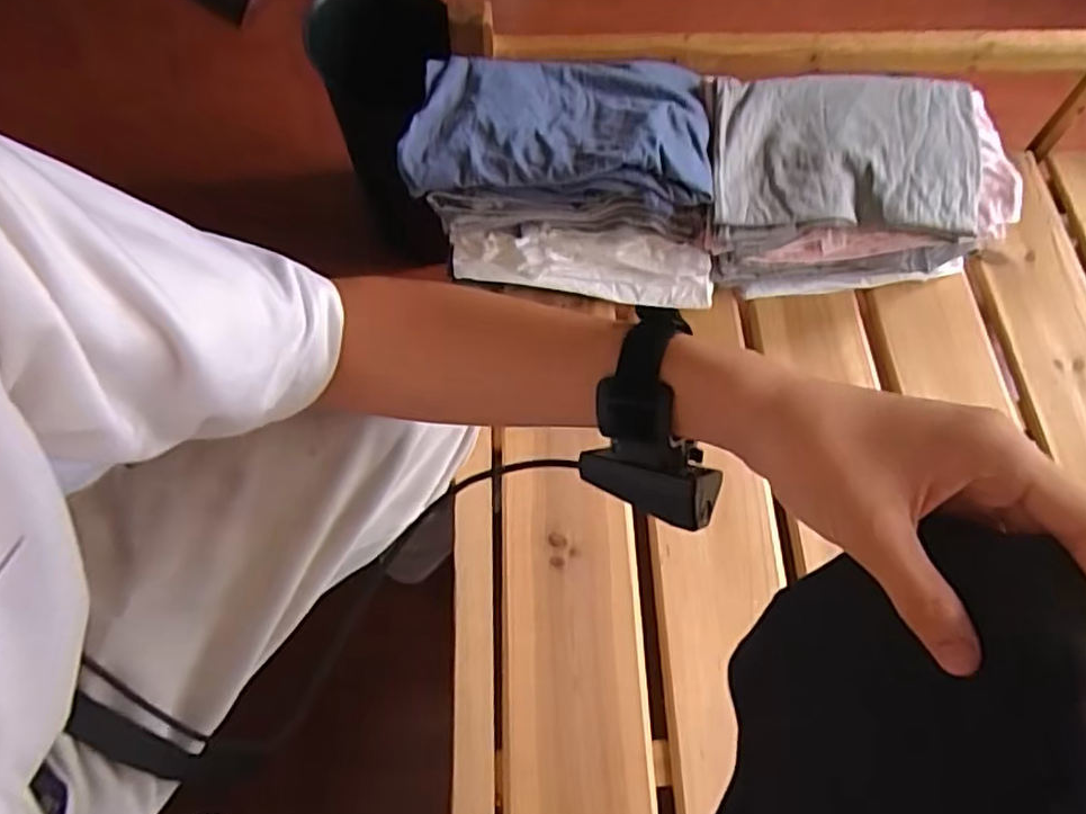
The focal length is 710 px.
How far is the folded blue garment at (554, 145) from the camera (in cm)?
64.4
